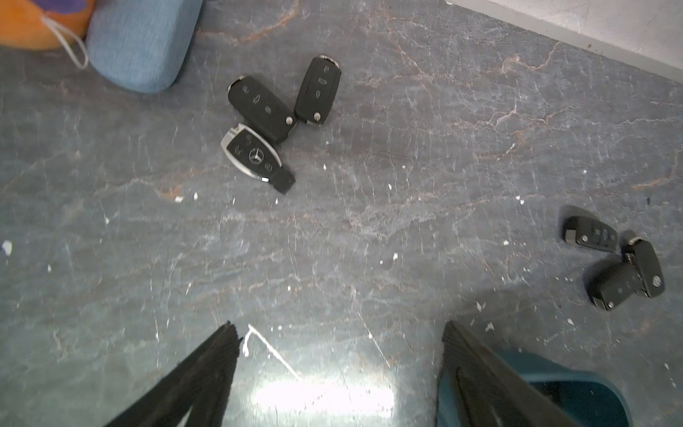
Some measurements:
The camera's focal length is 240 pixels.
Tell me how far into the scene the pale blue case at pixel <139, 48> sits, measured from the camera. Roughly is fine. 19 cm
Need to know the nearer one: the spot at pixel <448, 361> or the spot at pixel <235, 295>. the spot at pixel <448, 361>
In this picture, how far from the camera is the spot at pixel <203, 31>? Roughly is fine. 24 cm
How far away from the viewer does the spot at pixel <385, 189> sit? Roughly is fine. 26 cm
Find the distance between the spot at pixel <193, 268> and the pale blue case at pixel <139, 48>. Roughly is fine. 18 cm
